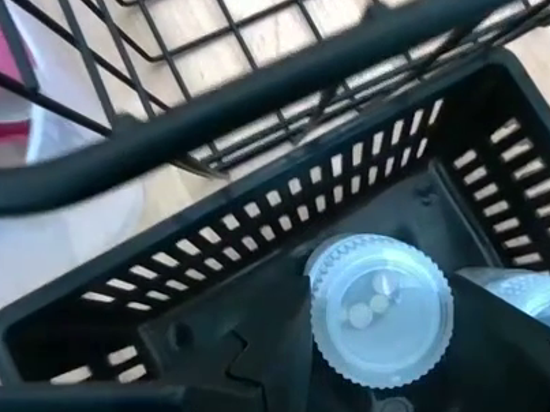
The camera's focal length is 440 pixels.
Along the camera's viewing axis, point <501, 199> is 145mm out.
The white-capped vial at <380, 309> appears at a camera distance of 95mm.
Along the optical axis, point <56, 223> lies beyond point <393, 98> by 55mm.
In this image, the depth of the small black crate at <549, 175> is roughly 120mm.
Behind point <93, 314>, at a greater camera distance, sits point <202, 55>, by 49mm.
